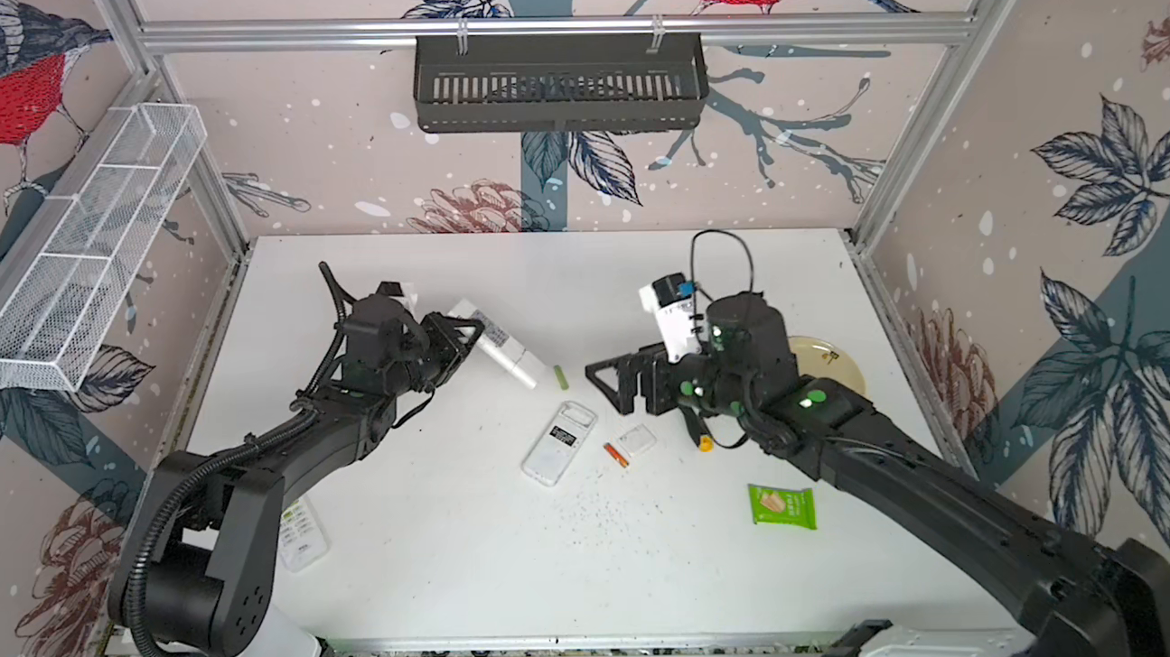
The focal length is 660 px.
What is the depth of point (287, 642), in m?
0.60
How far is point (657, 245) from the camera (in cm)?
123.9
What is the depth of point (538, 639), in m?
0.81
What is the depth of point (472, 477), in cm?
92.3
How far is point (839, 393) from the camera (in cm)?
58.7
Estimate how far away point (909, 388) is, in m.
1.03
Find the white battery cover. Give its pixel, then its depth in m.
(638, 439), 0.981 m
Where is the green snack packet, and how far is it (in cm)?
(769, 505), 88.9 cm
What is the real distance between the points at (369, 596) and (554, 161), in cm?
74.2
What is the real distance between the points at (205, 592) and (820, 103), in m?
1.06
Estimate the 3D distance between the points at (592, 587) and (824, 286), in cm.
67.6
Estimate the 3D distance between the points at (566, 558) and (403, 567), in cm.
21.3
